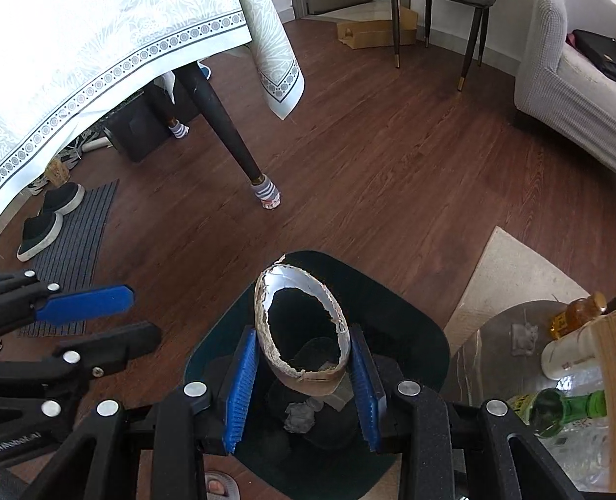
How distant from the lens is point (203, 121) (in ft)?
3.290

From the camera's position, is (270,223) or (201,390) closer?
(201,390)

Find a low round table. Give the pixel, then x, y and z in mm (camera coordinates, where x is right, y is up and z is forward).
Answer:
(493, 340), at (287, -138, 386)

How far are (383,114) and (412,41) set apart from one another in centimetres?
78.9

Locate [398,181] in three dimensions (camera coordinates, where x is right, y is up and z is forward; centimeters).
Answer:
(23.6, 17.7, 74.2)

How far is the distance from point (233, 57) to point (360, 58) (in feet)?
2.216

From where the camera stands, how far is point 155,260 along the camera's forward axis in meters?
0.697

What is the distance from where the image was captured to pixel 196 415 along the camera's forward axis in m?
0.069

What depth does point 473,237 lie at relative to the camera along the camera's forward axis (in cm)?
63.3

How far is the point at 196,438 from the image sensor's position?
62 millimetres

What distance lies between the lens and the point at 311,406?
1.525 feet

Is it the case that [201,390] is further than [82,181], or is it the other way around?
[82,181]

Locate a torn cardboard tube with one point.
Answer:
(299, 330)

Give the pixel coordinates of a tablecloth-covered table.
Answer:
(57, 47)

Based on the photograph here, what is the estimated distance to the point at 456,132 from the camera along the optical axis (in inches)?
32.83

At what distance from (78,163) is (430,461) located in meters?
1.526

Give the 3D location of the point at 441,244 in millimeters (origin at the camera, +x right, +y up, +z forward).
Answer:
(303, 12, 633)

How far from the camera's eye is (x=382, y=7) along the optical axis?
69.03 inches

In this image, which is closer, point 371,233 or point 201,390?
point 201,390

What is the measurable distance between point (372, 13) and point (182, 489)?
2436 millimetres
